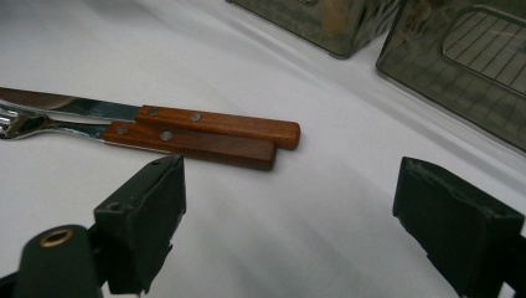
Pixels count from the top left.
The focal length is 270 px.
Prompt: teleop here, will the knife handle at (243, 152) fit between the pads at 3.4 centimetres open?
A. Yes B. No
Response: A

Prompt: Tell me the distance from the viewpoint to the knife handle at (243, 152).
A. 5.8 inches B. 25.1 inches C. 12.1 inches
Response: A

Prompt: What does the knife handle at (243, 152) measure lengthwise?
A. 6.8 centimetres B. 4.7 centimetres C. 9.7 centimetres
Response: C

